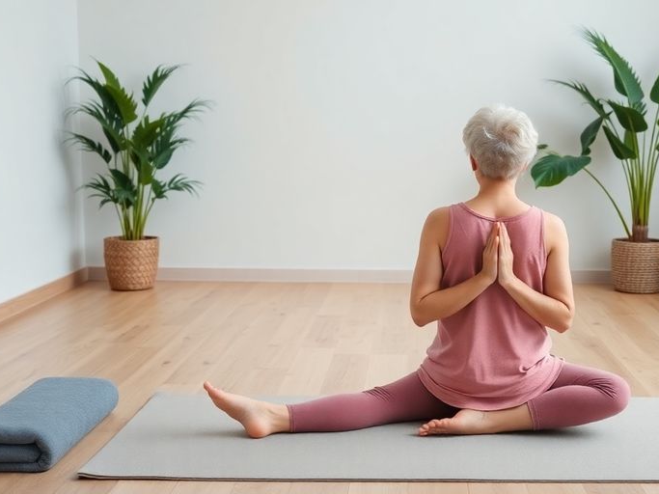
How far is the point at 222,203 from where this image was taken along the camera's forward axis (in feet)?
17.1

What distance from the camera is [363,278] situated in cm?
517

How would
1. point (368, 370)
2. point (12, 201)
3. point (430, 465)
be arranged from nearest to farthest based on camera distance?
point (430, 465) → point (368, 370) → point (12, 201)

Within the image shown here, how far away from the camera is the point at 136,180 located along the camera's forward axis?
5.17m

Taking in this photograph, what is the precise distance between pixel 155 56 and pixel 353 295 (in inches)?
63.5

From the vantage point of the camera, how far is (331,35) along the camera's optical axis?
5.06 metres

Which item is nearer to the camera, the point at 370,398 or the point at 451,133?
the point at 370,398

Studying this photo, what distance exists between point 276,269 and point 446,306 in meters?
2.84

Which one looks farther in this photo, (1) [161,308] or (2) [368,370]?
(1) [161,308]

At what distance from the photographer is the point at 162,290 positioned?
16.2 ft

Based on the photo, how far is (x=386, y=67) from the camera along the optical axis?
16.6ft

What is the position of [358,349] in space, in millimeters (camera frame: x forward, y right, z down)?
(3635, 106, 375)

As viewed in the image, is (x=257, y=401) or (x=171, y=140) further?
(x=171, y=140)

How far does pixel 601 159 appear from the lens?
502 cm

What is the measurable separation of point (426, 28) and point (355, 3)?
383 millimetres

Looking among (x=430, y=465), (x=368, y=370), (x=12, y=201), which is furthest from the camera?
(x=12, y=201)

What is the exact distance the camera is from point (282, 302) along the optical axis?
462cm

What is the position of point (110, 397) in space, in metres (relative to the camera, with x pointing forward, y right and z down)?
(2.79, -0.60, 0.42)

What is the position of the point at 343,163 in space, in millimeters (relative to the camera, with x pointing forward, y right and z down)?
(5146, 70, -431)

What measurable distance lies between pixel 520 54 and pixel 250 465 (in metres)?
3.24

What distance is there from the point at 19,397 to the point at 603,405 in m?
1.51

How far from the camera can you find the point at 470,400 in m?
2.50

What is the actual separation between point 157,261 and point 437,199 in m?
1.45
